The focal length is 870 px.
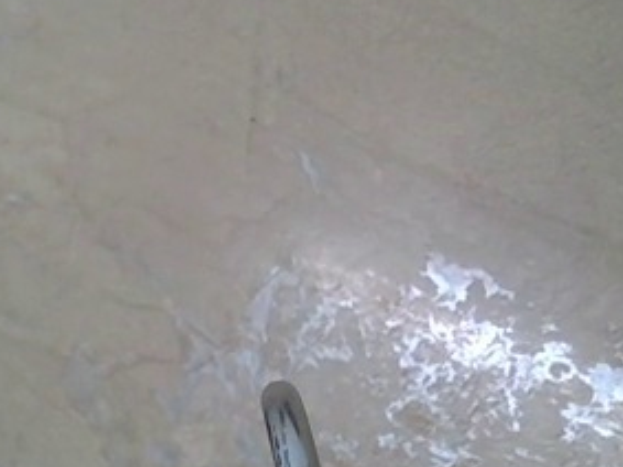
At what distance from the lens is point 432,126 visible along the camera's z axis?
18.1cm

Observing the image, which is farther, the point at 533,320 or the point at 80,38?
the point at 80,38

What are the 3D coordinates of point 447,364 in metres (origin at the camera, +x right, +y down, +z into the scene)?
(0.030, 0.028, 0.188)

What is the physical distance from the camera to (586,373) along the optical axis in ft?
0.558

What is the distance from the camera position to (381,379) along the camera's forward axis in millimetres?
198

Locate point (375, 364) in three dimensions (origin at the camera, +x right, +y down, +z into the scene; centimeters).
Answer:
(1.5, 3.0, 19.8)

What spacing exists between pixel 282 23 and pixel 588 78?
7.2 centimetres

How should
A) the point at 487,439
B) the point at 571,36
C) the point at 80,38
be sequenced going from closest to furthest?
the point at 571,36
the point at 487,439
the point at 80,38

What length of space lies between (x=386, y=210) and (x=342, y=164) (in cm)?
1.5

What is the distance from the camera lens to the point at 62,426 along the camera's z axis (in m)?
0.269

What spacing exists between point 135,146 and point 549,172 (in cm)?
11.3

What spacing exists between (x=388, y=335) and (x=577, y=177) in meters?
0.056

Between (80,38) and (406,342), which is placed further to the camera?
(80,38)

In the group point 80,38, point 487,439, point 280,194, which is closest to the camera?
point 487,439

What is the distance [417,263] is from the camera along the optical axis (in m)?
0.188

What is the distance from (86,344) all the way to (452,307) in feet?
0.396

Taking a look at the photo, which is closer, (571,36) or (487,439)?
(571,36)

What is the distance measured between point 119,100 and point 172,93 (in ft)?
0.064

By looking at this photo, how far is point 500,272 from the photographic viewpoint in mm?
177

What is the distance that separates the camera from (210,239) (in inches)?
8.72

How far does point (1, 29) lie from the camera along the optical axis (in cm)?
25.5

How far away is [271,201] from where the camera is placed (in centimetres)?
20.8

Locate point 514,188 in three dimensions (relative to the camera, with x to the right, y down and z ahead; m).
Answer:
(0.041, -0.009, 0.173)
